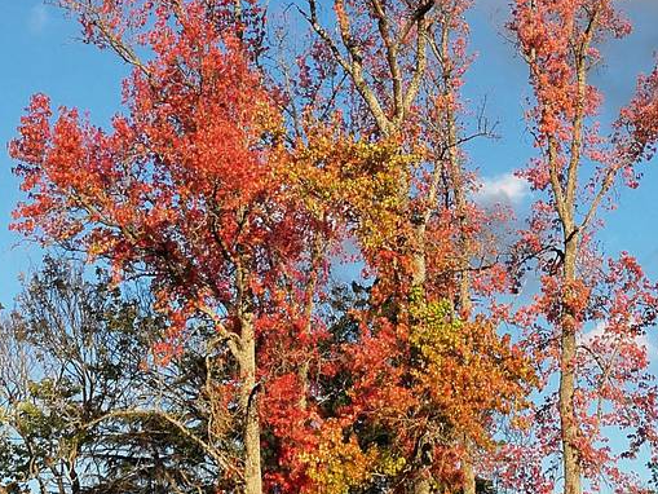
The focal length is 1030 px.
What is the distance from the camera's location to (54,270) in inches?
1265

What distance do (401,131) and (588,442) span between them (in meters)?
7.93

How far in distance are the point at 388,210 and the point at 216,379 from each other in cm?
747

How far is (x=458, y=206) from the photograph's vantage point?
2678cm

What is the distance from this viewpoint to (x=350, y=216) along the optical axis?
74.3 ft

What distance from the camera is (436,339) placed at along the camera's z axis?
20581 mm

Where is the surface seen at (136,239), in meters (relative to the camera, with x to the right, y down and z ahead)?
(-4.20, -0.16, 22.68)

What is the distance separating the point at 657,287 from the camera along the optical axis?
861 inches

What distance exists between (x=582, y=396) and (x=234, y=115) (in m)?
9.95

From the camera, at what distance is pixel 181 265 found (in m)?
23.4

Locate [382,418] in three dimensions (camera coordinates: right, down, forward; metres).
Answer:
(1.09, 3.52, 21.12)

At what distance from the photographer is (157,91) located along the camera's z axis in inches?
943

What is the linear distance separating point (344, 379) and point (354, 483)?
5916 millimetres

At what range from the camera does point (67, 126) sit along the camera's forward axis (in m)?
22.8

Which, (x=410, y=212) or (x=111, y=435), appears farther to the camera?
(x=111, y=435)

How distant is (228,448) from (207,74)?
8.79 meters

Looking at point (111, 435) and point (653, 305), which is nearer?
point (653, 305)

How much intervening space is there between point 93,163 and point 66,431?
9.60 metres

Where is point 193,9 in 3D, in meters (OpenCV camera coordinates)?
(-3.26, -5.71, 24.98)

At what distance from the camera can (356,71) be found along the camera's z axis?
23815 millimetres
